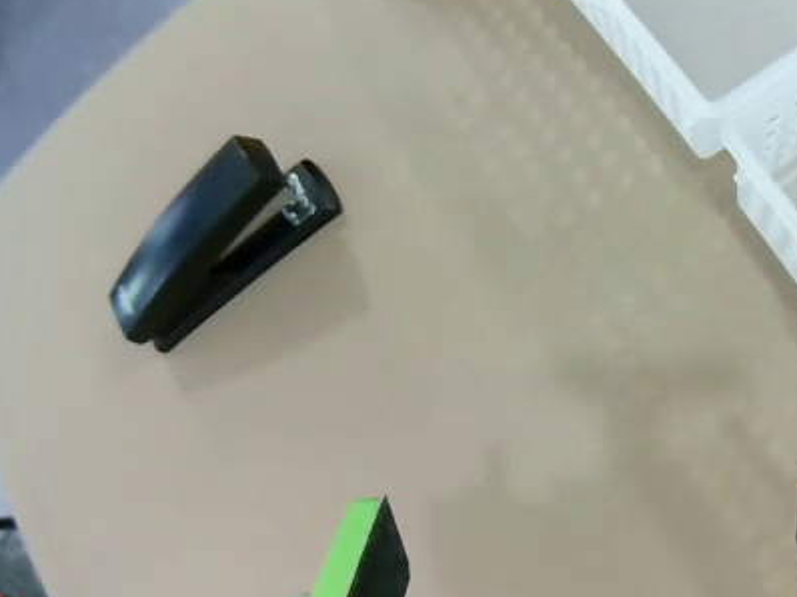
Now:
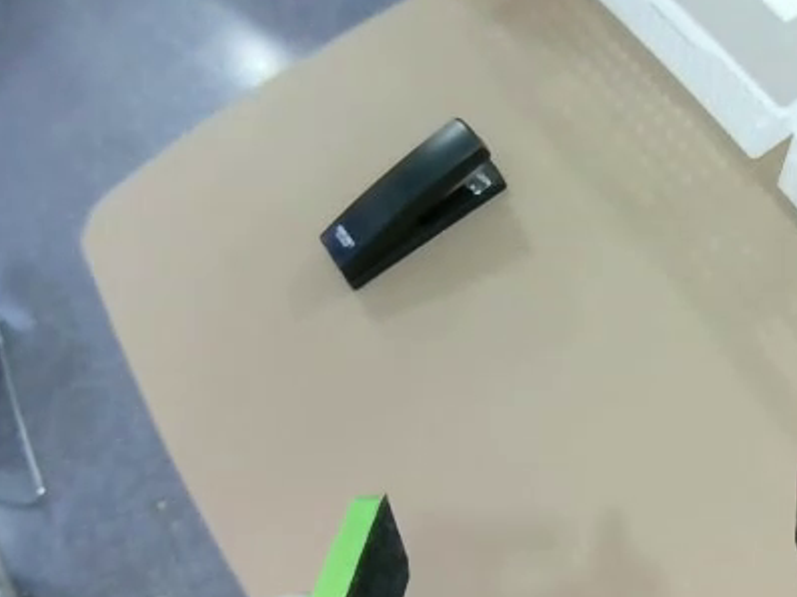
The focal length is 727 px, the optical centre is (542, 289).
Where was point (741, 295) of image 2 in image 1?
[661, 381]
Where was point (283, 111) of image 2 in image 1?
[117, 112]
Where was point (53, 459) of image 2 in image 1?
hidden
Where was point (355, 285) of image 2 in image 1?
[162, 348]
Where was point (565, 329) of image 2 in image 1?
[403, 420]
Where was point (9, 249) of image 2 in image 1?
hidden
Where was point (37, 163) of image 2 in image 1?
[71, 100]
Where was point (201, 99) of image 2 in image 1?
hidden
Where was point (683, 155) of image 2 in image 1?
[595, 154]
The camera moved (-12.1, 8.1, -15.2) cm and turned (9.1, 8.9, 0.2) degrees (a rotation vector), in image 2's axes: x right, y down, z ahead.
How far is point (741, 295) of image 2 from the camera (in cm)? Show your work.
In image 1: (661, 381)
Lens distortion: small
With the camera's turn undone = (661, 381) rotated by (-9.1, -8.9, -0.2) degrees = (549, 500)
Disparity in y = 500 - 295 = 205 px
Pixels from centre = 500 - 289 = 211 px
Depth = (focal length * move down - pixels from centre * move ahead) / disparity = (727 * 8.1 - 211 * (-15.2)) / 205 = (5888.7 - (-3207.2)) / 205 = 9095.9 / 205 = 44.4 cm
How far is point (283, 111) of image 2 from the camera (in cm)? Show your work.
In image 1: (117, 112)
Lens distortion: too large to triangulate
Depth: about 49.3 cm
